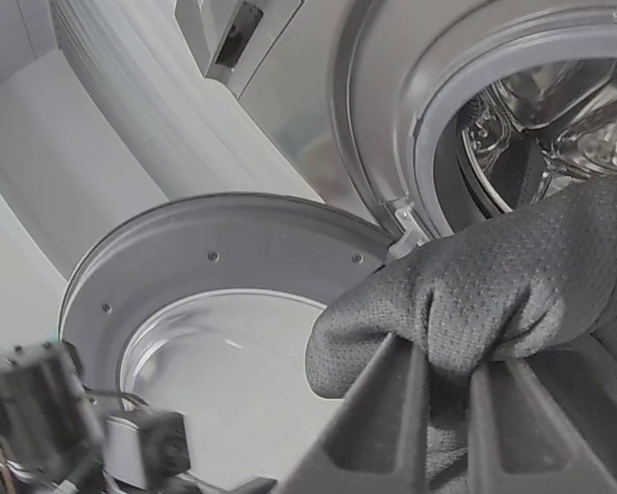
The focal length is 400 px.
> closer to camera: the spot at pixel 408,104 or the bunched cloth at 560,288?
the bunched cloth at 560,288
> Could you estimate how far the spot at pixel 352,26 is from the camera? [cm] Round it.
roughly 23 centimetres
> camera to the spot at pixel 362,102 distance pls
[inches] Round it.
roughly 12 inches
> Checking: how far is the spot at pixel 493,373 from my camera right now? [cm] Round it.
roughly 7 centimetres
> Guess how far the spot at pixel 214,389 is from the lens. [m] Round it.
roughly 0.44 metres
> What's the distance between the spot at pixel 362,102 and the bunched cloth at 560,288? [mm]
roughly 265 millimetres
